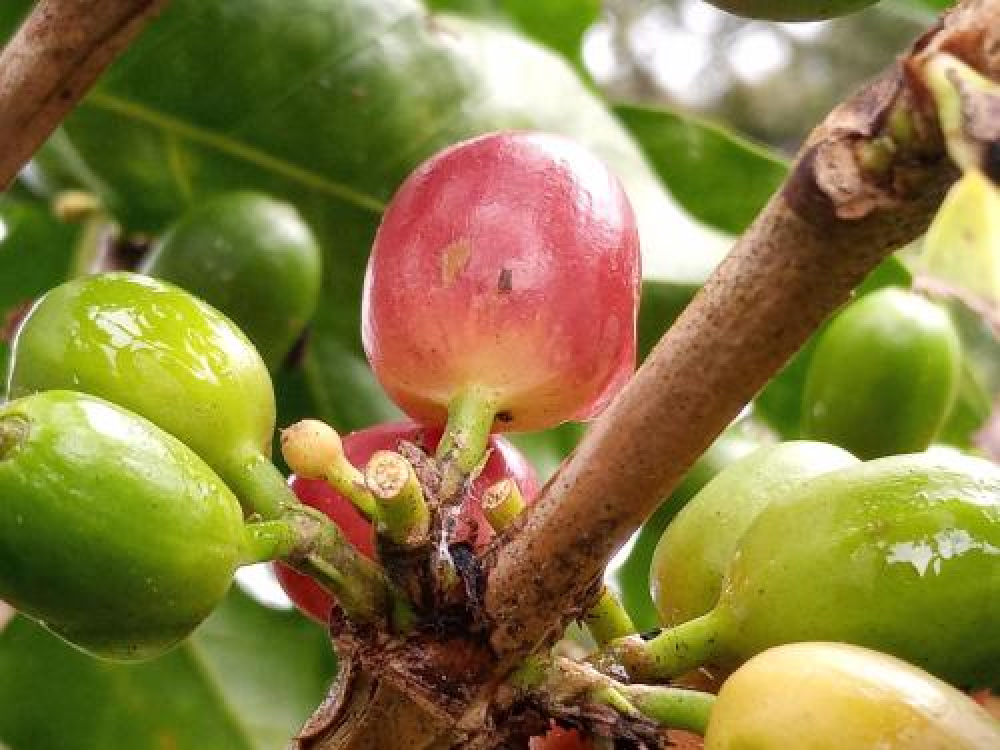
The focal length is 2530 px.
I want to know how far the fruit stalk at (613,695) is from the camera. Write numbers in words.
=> four inches
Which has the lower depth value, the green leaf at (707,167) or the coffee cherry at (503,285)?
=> the coffee cherry
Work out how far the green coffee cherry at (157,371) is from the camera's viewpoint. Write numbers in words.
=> five inches
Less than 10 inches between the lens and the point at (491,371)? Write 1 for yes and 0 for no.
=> 1
